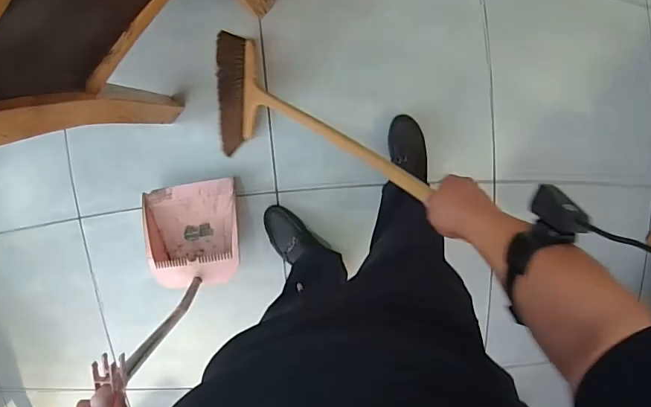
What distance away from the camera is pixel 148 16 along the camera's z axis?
69.3 cm

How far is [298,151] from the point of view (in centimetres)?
124.0

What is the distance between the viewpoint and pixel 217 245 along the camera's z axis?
1.214 m

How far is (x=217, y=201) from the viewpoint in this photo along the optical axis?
3.917ft

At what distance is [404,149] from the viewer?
46.58 inches

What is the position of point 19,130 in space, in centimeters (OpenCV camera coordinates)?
(-38.0, -11.4, 48.4)

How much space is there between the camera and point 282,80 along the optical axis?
1173 mm

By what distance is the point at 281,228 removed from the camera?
1245mm

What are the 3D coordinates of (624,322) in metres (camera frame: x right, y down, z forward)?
(0.213, 0.071, 0.266)

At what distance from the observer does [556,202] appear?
37.9 cm

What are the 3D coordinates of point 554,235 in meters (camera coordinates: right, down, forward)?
(0.209, 0.020, 0.383)

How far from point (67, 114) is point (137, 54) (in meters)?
0.594

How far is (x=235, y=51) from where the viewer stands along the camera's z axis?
1159 millimetres
